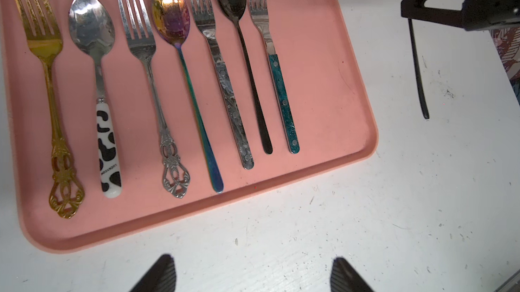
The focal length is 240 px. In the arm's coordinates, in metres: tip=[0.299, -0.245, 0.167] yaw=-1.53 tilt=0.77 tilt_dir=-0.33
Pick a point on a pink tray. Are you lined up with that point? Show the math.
Pink tray: pixel (335, 123)
Where the gripper would land if lowered straight down: (204, 223)
Gap right in the picture ≈ 0.164 m
Gap up in the picture ≈ 0.111 m
Picture right, in the arm's axes = (cos(yaw), sin(yaw)) = (cos(-1.53), sin(-1.53)) = (0.041, -0.999)
Picture up, in the arm's axes = (-sin(yaw), cos(yaw)) = (0.999, 0.041)
Move = gap right × picture right + gap up × picture up = 0.164 × (0.041, -0.999) + 0.111 × (0.999, 0.041) = (0.118, -0.159) m
Target = tip + move = (0.299, -0.245) + (0.118, -0.159) = (0.417, -0.404) m
Length of the move = √(0.118² + (-0.159)²) = 0.198 m
Lined up (within 0.02 m)? 0.198 ≥ 0.02, so no
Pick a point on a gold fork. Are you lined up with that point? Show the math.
Gold fork: pixel (44, 41)
Where the gripper would land if lowered straight down: (204, 223)
Gap right in the picture ≈ -0.156 m
Gap up in the picture ≈ 0.158 m
Picture right, in the arm's axes = (cos(yaw), sin(yaw)) = (cos(-1.53), sin(-1.53)) = (0.041, -0.999)
Picture up, in the arm's axes = (-sin(yaw), cos(yaw)) = (0.999, 0.041)
Move = gap right × picture right + gap up × picture up = -0.156 × (0.041, -0.999) + 0.158 × (0.999, 0.041) = (0.151, 0.162) m
Target = tip + move = (0.299, -0.245) + (0.151, 0.162) = (0.450, -0.083) m
Length of the move = √(0.151² + 0.162²) = 0.221 m
Lined up (within 0.02 m)? 0.221 ≥ 0.02, so no
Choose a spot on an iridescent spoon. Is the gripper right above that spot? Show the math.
Iridescent spoon: pixel (168, 7)
Where the gripper would land if lowered straight down: (204, 223)
Gap right in the picture ≈ -0.050 m
Gap up in the picture ≈ 0.208 m
Picture right, in the arm's axes = (cos(yaw), sin(yaw)) = (cos(-1.53), sin(-1.53)) = (0.041, -0.999)
Picture up, in the arm's axes = (-sin(yaw), cos(yaw)) = (0.999, 0.041)
Move = gap right × picture right + gap up × picture up = -0.050 × (0.041, -0.999) + 0.208 × (0.999, 0.041) = (0.206, 0.058) m
Target = tip + move = (0.299, -0.245) + (0.206, 0.058) = (0.505, -0.187) m
Length of the move = √(0.206² + 0.058²) = 0.214 m
Lined up (within 0.02 m)? 0.214 ≥ 0.02, so no
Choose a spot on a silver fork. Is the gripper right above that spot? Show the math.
Silver fork: pixel (201, 4)
Where the gripper would land if lowered straight down: (204, 223)
Gap right in the picture ≈ -0.015 m
Gap up in the picture ≈ 0.235 m
Picture right, in the arm's axes = (cos(yaw), sin(yaw)) = (cos(-1.53), sin(-1.53)) = (0.041, -0.999)
Picture up, in the arm's axes = (-sin(yaw), cos(yaw)) = (0.999, 0.041)
Move = gap right × picture right + gap up × picture up = -0.015 × (0.041, -0.999) + 0.235 × (0.999, 0.041) = (0.234, 0.025) m
Target = tip + move = (0.299, -0.245) + (0.234, 0.025) = (0.533, -0.220) m
Length of the move = √(0.234² + 0.025²) = 0.235 m
Lined up (within 0.02 m)? 0.235 ≥ 0.02, so no
